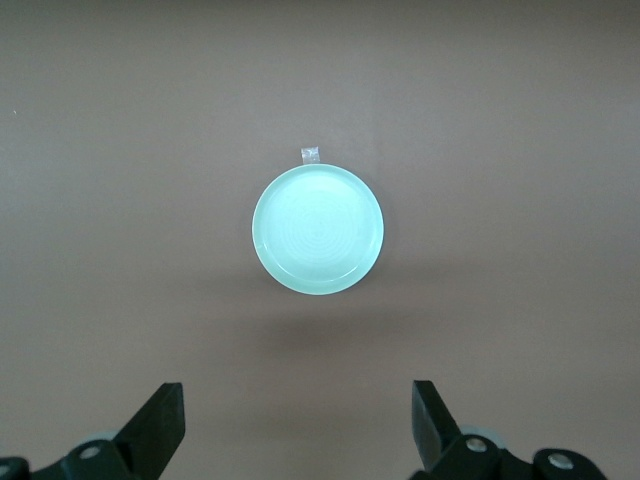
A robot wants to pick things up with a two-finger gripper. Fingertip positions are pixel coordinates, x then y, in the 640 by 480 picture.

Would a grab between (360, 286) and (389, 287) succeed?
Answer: No

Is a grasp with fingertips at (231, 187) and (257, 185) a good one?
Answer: No

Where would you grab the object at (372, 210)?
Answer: [[360, 246], [383, 256]]

